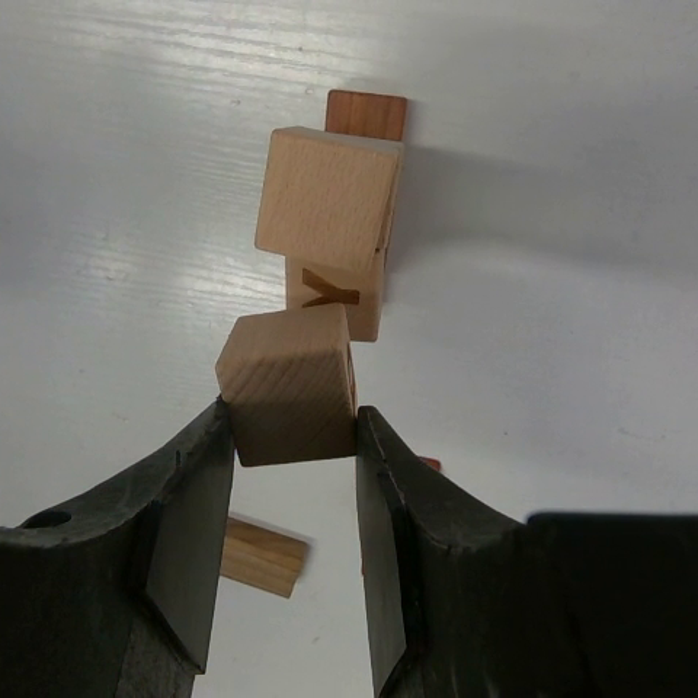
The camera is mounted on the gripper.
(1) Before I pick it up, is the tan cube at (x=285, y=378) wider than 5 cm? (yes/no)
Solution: No.
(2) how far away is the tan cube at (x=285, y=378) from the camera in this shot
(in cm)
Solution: 13.3 cm.
